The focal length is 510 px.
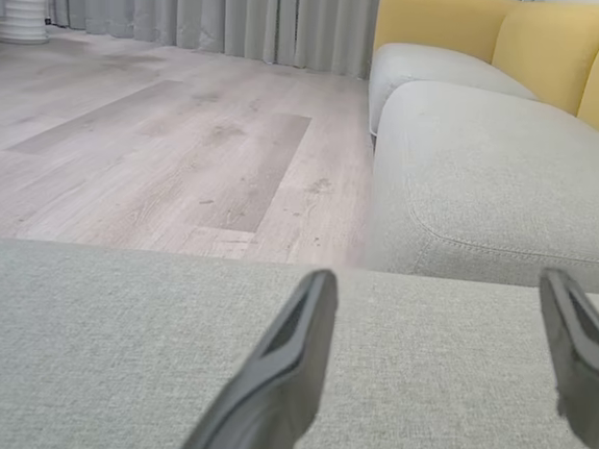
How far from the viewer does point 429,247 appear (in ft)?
1.798

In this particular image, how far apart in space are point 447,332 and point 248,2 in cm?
351.7

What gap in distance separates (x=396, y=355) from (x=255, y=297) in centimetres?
10.3

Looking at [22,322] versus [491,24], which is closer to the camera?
[22,322]

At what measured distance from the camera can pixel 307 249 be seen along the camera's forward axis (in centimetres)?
120.0

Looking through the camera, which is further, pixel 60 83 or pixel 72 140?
pixel 60 83

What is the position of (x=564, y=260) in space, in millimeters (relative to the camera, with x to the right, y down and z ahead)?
(288, 40, 514)

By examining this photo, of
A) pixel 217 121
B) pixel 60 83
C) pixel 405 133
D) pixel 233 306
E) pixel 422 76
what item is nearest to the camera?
pixel 233 306

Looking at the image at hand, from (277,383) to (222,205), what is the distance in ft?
4.311

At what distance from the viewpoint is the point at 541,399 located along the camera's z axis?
0.238 m

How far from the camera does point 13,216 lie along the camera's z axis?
123.0 cm

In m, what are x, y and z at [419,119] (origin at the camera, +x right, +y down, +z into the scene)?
(0.233, -0.210, 0.990)

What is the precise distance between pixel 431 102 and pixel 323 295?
110.2 centimetres

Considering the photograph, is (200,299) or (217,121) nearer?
(200,299)

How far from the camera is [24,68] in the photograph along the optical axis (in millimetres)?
2498

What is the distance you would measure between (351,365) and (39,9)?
322.0 cm

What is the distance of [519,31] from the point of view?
6.993 ft

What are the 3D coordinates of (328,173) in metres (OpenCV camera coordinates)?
(0.096, -0.165, 1.684)

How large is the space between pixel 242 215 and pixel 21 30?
7.289 feet

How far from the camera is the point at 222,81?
9.201 feet

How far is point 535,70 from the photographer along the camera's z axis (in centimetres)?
182.0

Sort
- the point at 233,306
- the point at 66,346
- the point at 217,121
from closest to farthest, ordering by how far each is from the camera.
the point at 66,346
the point at 233,306
the point at 217,121

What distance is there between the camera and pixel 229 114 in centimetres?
222.3
